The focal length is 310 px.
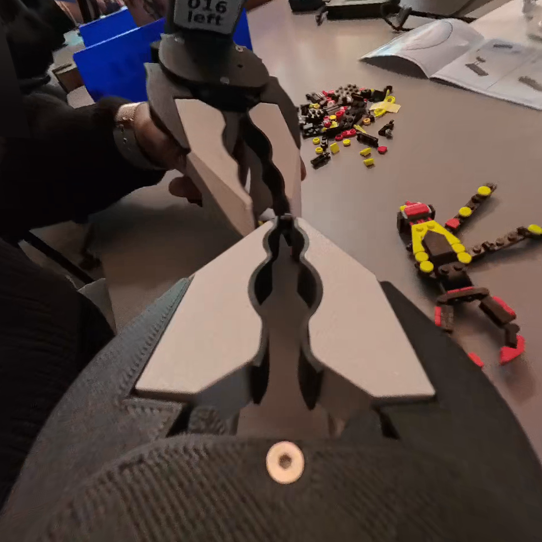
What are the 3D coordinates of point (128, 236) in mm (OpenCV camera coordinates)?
(-148, -38, 332)

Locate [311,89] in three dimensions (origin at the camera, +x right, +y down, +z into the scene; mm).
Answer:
(59, -258, 417)

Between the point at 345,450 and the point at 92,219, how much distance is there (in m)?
0.400

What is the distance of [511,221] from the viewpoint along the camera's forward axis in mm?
220

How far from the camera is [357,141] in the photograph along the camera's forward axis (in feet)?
1.061

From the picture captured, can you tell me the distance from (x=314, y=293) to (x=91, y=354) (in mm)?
218

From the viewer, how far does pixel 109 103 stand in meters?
0.281

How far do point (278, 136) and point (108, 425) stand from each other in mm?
174

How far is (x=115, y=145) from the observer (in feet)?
0.950

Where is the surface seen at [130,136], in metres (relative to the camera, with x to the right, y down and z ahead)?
(-0.124, -0.121, 0.274)

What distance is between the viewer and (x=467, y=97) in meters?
0.316

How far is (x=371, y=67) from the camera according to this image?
410 mm

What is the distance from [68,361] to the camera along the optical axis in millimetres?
222

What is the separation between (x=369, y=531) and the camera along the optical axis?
0.148ft

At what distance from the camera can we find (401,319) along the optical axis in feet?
0.265

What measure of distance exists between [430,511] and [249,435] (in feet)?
0.526
